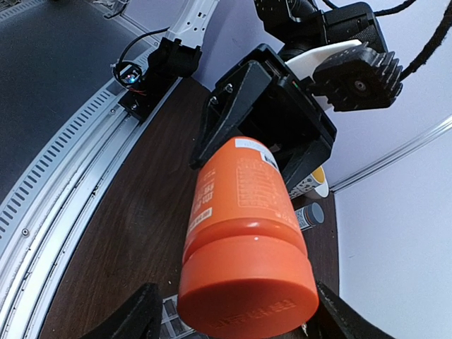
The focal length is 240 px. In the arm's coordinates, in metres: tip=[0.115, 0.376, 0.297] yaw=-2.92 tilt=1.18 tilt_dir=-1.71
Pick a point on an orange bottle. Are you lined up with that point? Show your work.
Orange bottle: pixel (247, 287)
Spot straight below the gripper: (233, 295)
Error right in the image: about -0.019 m, ignoring height (the point only appears right of the landing spot because of the viewpoint)
Error up in the image: about -0.002 m
Image right, in the arm's axes = (cos(yaw), sin(yaw)) = (cos(-2.92), sin(-2.92)) = (-0.976, -0.220)
Image up, in the arm's axes = (-sin(yaw), cos(yaw)) = (0.220, -0.976)
Move = error right * image right + error up * image up = -0.019 * (-0.976, -0.220) + (-0.002) * (0.220, -0.976) = (0.018, 0.006) m
Goal = tip + move = (0.115, 0.376) + (0.018, 0.006) = (0.133, 0.382) m
Distance to move = sqrt(0.018^2 + 0.006^2) = 0.019 m
Lined up (within 0.02 m)? 0.019 < 0.02, so yes
